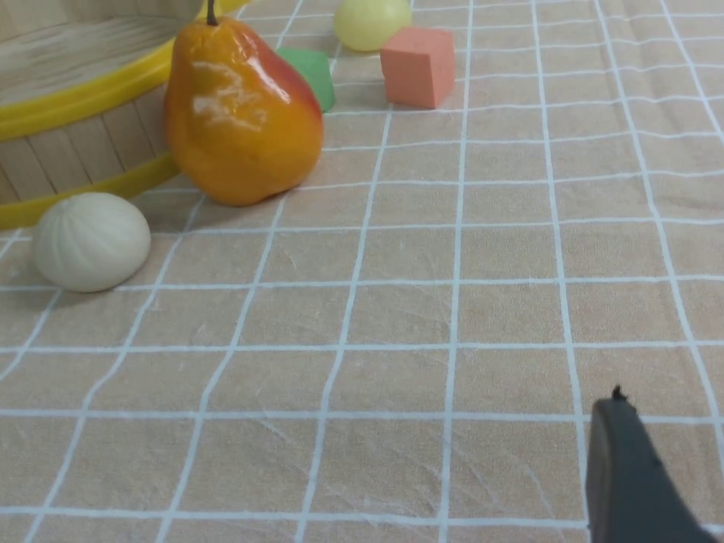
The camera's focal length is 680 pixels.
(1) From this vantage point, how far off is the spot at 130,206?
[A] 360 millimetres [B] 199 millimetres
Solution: [A] 360 millimetres
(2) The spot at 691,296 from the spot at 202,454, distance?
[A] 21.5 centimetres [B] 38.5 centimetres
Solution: [A] 21.5 centimetres
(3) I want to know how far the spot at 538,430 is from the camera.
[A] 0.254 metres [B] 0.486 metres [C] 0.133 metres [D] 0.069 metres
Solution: [A] 0.254 metres
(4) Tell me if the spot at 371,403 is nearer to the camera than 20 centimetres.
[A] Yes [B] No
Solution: [B] No
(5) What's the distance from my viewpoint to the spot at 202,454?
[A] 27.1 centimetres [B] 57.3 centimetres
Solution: [A] 27.1 centimetres
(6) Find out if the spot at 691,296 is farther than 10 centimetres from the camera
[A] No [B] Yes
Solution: [B] Yes
